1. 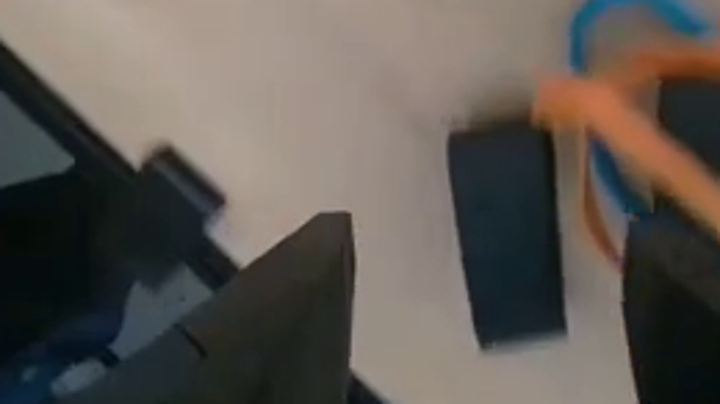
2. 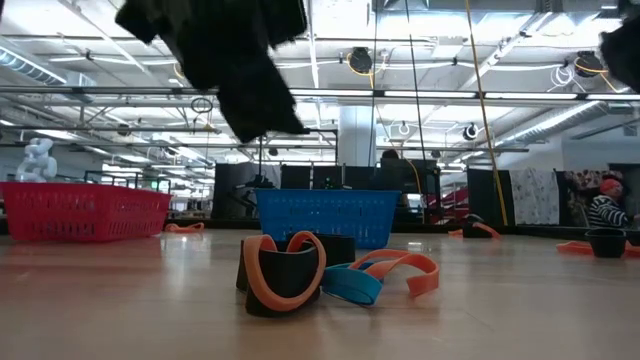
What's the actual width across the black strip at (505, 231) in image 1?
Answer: 0.022m
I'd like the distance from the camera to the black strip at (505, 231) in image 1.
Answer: 0.189m
